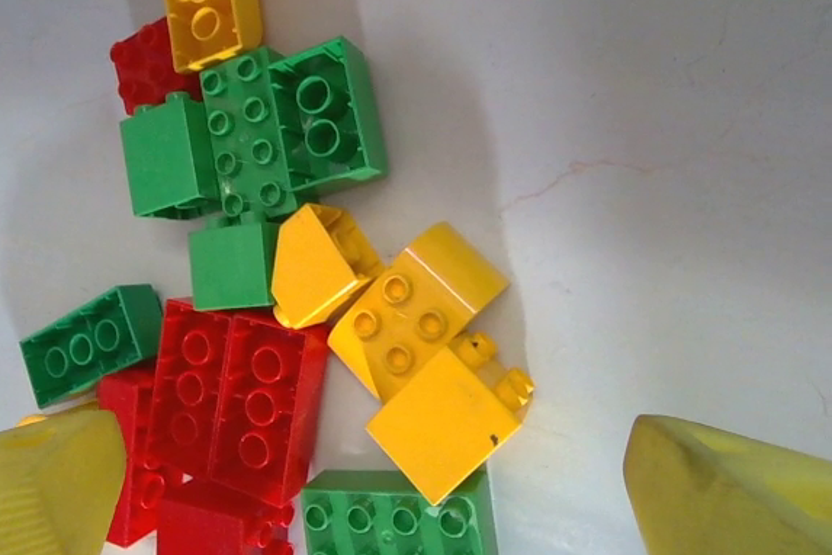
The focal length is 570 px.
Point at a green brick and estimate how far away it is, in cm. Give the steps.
Location: (400, 528)
Edge pixels: (304, 529), (494, 525)
Size in the image = √((494 − 304)² + (529 − 525)²) = 190 px
Real size ≈ 6.5 cm
Distance = focal length × real size / size in the image = 570 × 6.5 / 190 = 19.5 cm
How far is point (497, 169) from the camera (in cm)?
19.6
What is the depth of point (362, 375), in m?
0.197
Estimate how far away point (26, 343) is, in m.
0.251
